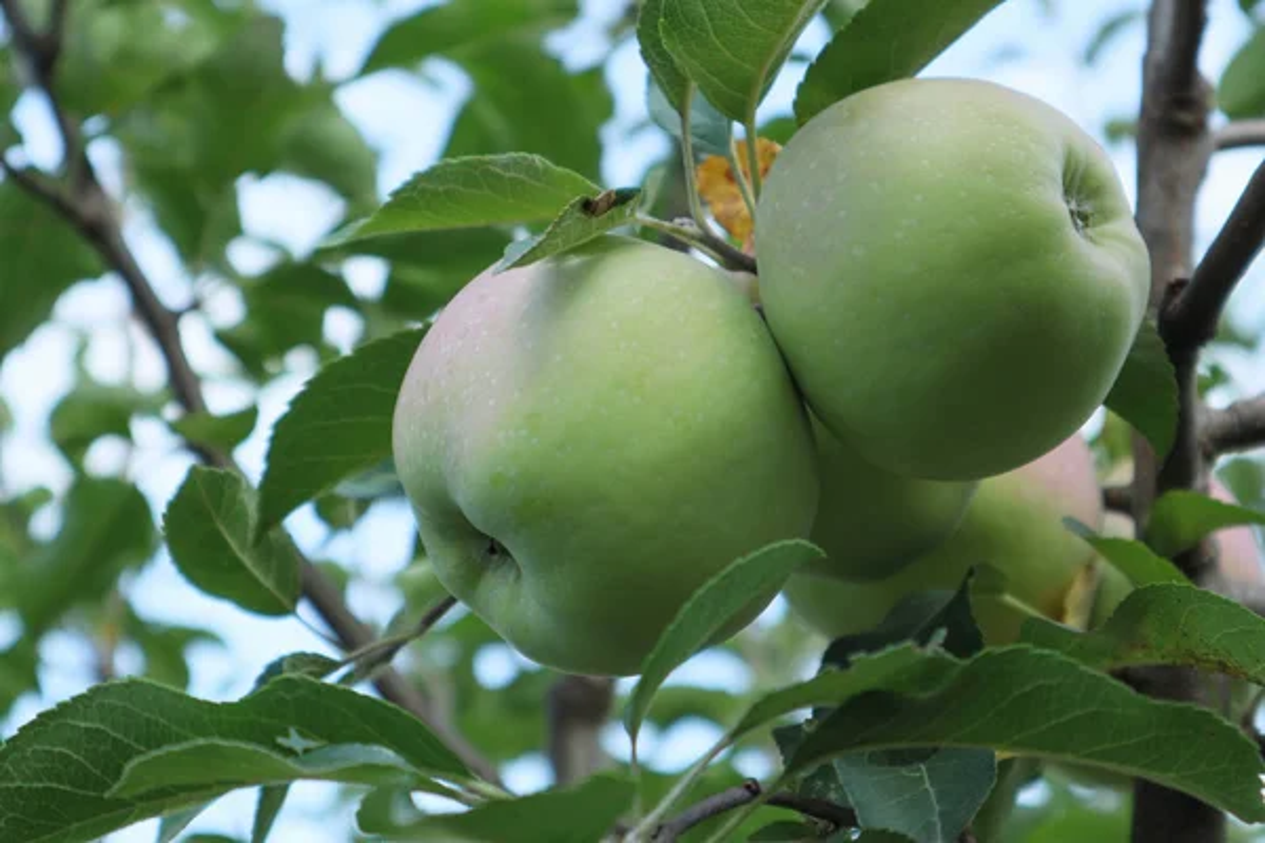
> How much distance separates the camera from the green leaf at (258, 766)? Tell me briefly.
Maybe 0.392 metres.
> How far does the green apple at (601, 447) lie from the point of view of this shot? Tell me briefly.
Maybe 0.404 metres.
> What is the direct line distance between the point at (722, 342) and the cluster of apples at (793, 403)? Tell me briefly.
~0.018 metres
